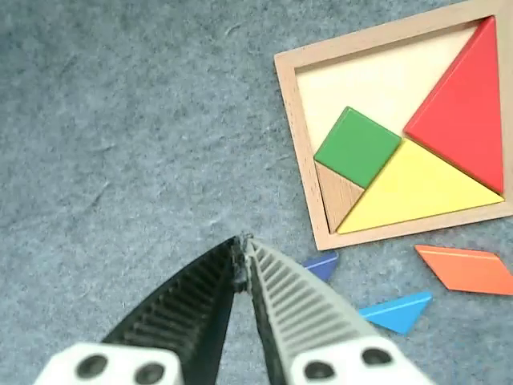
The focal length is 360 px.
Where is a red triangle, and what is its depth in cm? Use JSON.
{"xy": [457, 122], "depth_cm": 19.7}
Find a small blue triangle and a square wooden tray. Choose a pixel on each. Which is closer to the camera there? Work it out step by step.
Small blue triangle: at (397, 314), depth ≈ 23.7 cm
Square wooden tray: at (314, 55), depth ≈ 19.2 cm
Depths: 19.2 < 23.7
Closer to the camera: square wooden tray
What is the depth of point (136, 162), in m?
0.227
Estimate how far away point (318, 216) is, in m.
0.221
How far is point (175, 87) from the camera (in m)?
0.211
